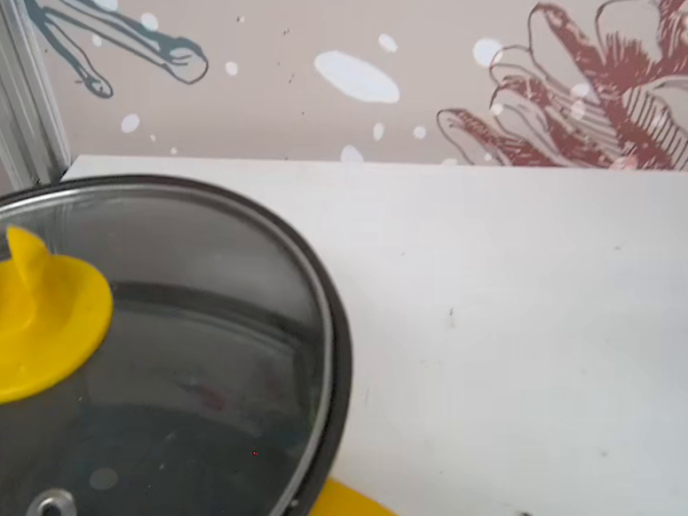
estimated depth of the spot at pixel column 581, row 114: 463 millimetres.
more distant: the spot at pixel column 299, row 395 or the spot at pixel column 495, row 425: The spot at pixel column 495, row 425.
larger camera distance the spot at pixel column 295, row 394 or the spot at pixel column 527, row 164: The spot at pixel column 527, row 164.
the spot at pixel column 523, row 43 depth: 439 millimetres.
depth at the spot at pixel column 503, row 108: 465 millimetres.
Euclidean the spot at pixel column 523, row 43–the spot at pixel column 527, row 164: 86 millimetres.
